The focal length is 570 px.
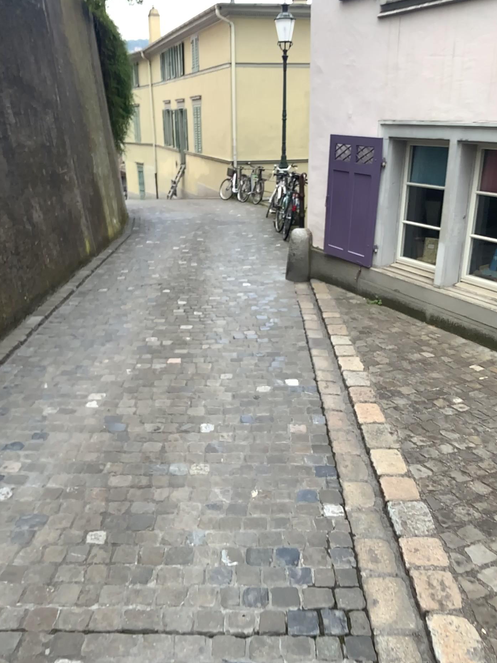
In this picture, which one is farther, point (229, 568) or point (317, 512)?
point (317, 512)

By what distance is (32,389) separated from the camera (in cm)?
360

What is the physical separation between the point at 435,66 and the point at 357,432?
9.71ft

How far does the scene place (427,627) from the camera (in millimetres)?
1800

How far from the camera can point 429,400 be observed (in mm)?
3358

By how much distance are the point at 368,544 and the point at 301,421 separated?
103 centimetres

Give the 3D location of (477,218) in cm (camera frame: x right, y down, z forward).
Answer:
(178, -87, 442)

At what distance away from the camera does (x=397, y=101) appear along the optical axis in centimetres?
473

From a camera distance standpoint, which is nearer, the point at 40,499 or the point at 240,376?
the point at 40,499

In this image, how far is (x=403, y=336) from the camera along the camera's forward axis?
4424 mm

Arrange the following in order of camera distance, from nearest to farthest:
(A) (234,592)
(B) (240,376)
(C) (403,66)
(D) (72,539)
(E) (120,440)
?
(A) (234,592), (D) (72,539), (E) (120,440), (B) (240,376), (C) (403,66)

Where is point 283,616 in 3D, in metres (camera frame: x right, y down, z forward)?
(0.11, 0.93, 1.87)

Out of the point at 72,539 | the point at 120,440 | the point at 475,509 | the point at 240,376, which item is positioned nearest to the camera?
the point at 72,539

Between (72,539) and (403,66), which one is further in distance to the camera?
(403,66)

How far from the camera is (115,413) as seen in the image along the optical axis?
3241 mm

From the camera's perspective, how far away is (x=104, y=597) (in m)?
1.94

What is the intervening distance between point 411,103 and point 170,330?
2.66 metres

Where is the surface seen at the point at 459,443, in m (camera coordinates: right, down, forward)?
(1.07, 0.56, 2.90)

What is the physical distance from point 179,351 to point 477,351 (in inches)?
85.8

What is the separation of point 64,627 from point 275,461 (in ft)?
4.03

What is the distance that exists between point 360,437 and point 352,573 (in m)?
0.97

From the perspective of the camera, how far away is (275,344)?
4345 mm

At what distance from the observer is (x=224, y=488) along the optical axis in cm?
256
